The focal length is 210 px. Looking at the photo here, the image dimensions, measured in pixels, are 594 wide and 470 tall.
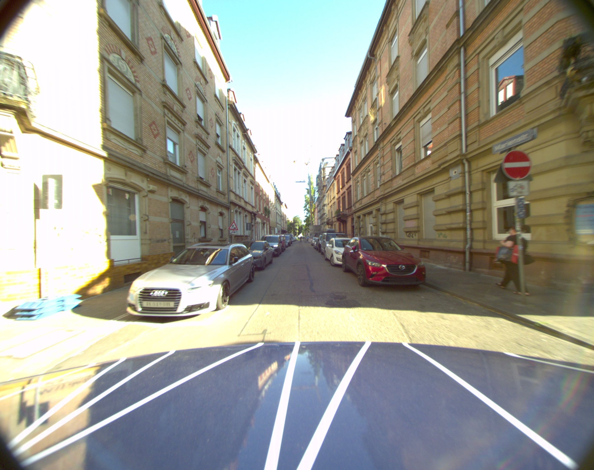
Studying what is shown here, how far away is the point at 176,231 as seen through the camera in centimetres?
992

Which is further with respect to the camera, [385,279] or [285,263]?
[285,263]

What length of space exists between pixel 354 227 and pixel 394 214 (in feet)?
37.5

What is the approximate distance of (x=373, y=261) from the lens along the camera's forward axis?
593 centimetres

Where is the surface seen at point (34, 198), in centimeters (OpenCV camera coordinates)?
(-573, -84, 454)

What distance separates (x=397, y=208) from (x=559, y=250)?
8898 mm

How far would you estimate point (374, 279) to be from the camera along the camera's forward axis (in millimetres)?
5583

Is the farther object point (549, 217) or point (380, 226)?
point (380, 226)

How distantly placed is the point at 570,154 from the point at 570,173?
1.44 feet

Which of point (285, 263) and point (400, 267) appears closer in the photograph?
point (400, 267)

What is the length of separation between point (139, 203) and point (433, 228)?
483 inches

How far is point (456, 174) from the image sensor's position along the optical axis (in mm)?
8024

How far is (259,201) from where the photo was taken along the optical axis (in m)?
29.5

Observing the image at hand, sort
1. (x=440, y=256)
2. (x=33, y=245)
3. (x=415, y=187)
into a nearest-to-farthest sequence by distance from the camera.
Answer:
1. (x=33, y=245)
2. (x=440, y=256)
3. (x=415, y=187)

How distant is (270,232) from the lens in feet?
130

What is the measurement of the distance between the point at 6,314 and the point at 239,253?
4859 millimetres

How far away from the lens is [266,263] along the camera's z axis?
11092mm

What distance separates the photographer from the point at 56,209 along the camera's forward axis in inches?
172

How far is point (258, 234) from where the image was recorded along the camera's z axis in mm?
29449

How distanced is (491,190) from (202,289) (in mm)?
9210

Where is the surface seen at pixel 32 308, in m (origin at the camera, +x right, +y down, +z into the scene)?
(-5.44, 1.46, 4.27)

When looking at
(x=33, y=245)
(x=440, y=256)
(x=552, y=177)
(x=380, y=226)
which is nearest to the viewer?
(x=33, y=245)

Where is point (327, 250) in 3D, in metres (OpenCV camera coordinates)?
(1.75, 0.77, 12.53)
